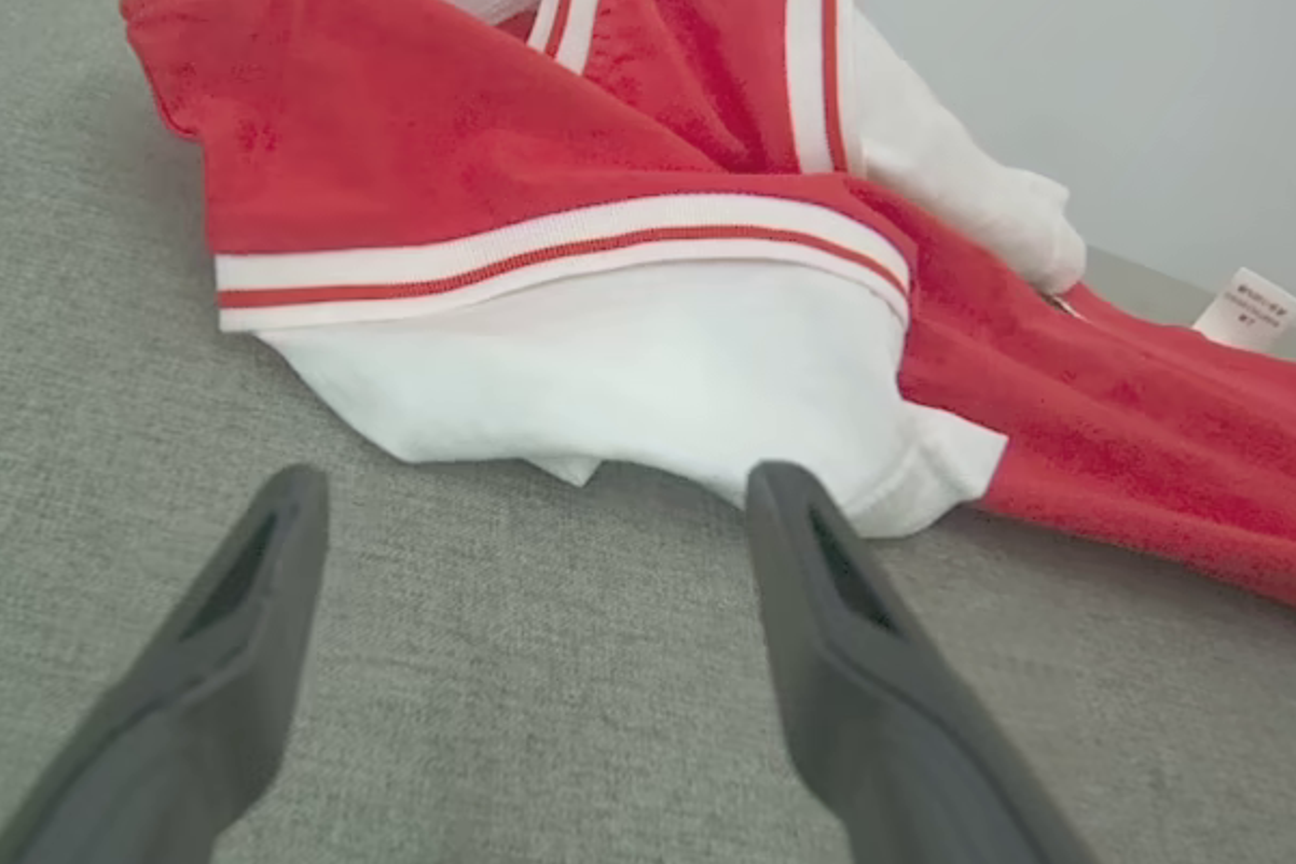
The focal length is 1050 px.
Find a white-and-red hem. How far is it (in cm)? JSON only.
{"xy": [412, 279], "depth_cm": 19.9}
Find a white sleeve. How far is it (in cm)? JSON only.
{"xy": [913, 149], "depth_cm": 26.6}
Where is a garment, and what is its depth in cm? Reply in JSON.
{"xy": [624, 231], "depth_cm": 20.7}
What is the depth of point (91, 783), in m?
0.071
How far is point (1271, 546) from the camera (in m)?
0.233
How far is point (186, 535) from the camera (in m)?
0.171
